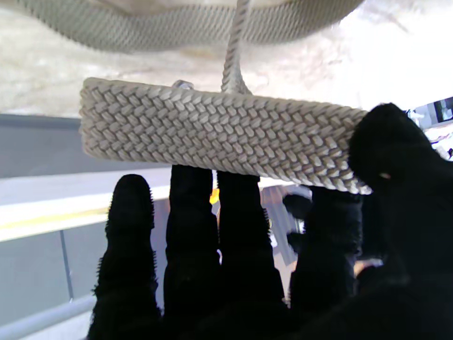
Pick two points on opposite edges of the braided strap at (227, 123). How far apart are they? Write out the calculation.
Physical size ≈ 3.0 cm
Edges: (221, 170), (232, 93)
Size in the image = sqrt((232 - 221)^2 + (170 - 93)^2) = 78 px
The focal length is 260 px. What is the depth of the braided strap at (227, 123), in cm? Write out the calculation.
Depth = focal length * physical size / size in the image = 260 * 3.0 / 78 = 10.0 cm
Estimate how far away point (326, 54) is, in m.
0.319
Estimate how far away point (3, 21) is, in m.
0.177
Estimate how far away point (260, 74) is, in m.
0.341
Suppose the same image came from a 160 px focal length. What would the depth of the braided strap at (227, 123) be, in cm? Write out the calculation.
Depth = focal length * physical size / size in the image = 160 * 3.0 / 78 = 6.2 cm
